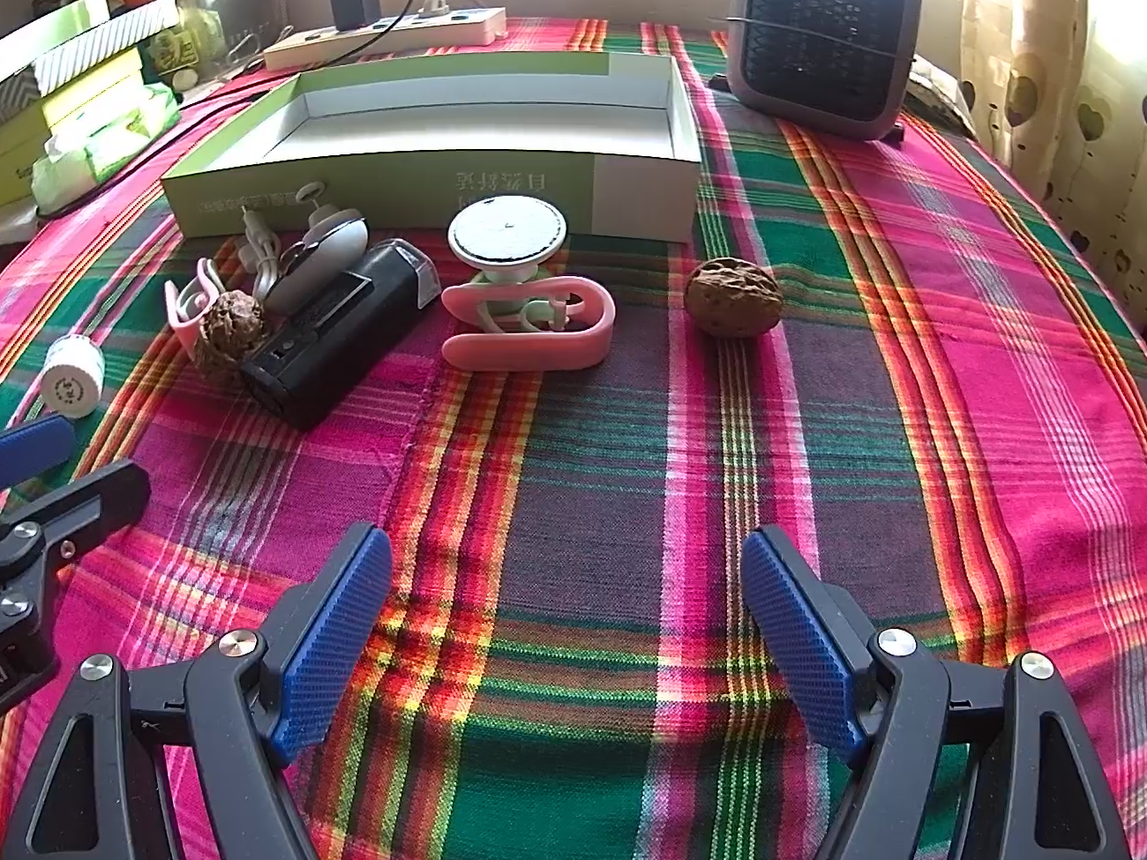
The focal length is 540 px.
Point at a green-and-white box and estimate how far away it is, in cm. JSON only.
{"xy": [421, 107], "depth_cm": 29.9}
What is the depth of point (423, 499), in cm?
13.0
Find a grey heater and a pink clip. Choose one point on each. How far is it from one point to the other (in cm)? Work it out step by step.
Grey heater: at (822, 32), depth ≈ 23.8 cm
Pink clip: at (558, 346), depth ≈ 14.7 cm
Offset in the image plane ≈ 24.8 cm
Depth offset = 23.8 - 14.7 = 9.1 cm
Total distance = √(offset in the image plane² + depth offset²) = √(24.8² + 9.1²) = 26.4 cm
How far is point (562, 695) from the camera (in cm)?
9.8
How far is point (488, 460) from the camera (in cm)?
13.7
